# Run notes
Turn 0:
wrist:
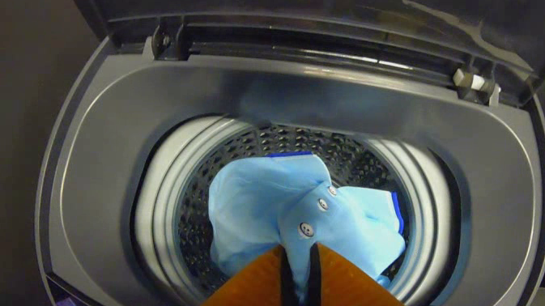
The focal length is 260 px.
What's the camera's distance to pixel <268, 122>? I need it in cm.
21.8 centimetres
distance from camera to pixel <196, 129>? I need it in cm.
22.5 centimetres
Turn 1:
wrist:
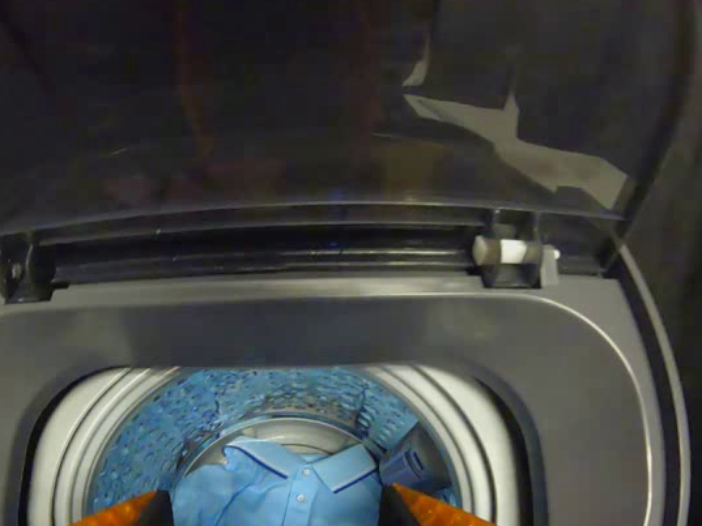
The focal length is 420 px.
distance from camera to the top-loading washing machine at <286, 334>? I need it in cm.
17.9 centimetres
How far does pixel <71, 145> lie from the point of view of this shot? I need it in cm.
14.0 centimetres
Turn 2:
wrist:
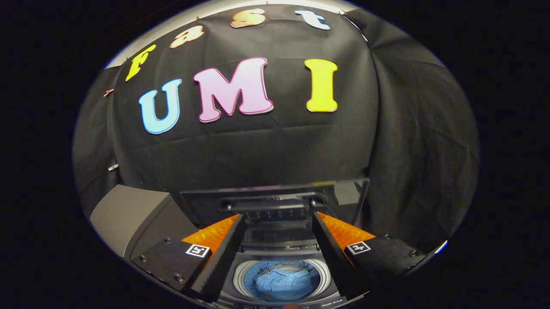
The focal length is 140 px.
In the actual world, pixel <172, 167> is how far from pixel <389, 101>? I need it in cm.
138.8 centimetres
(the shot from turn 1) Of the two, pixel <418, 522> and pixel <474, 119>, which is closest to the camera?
pixel <418, 522>
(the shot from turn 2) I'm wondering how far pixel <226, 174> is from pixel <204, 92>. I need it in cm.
52.1 centimetres
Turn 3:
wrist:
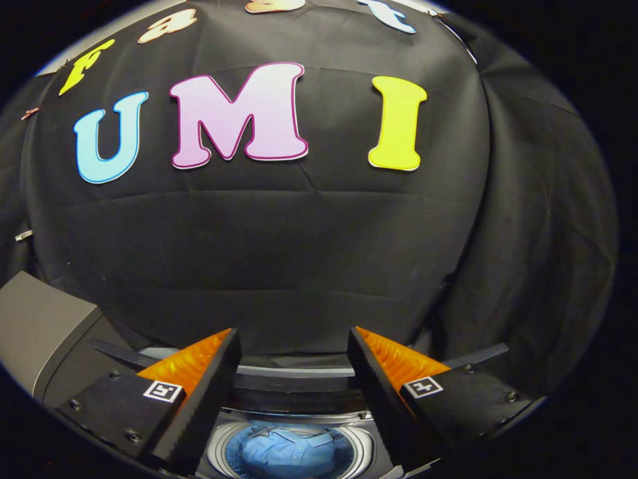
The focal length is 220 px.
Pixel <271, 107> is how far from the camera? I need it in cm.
44.8 centimetres
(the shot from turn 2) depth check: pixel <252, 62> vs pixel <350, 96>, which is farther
pixel <350, 96>
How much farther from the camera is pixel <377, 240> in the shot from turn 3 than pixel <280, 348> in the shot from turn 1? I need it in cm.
44.0 centimetres
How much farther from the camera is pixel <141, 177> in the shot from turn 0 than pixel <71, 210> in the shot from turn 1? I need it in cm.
5.3 centimetres
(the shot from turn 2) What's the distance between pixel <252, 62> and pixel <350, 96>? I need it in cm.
55.2 centimetres
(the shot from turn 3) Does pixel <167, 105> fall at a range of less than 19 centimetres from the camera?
nope
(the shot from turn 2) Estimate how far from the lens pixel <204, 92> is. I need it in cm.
54.8 centimetres
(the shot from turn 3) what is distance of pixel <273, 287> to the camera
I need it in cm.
65.5 centimetres
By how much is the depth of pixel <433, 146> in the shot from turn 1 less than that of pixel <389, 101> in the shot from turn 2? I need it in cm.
35.4 centimetres
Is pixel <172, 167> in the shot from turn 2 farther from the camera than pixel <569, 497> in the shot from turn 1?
yep
